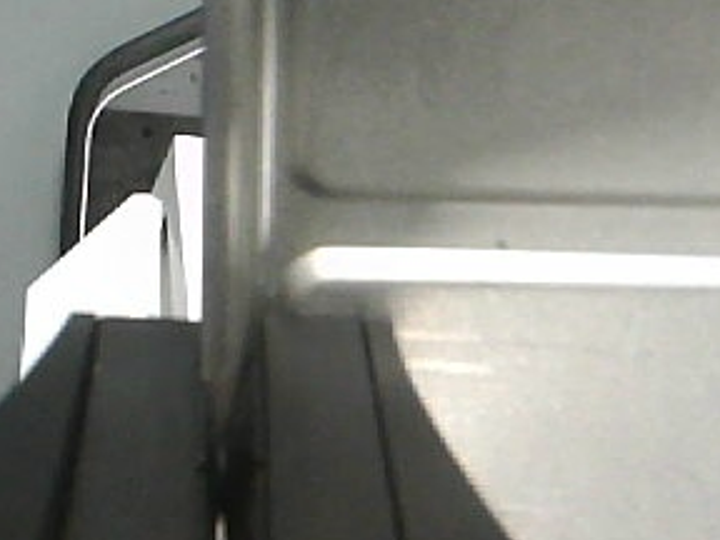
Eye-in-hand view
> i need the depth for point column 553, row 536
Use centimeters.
15.1 centimeters
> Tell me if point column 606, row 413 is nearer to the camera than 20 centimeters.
Yes
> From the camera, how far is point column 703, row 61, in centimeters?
12.5 centimeters
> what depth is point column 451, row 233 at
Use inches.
5.1 inches
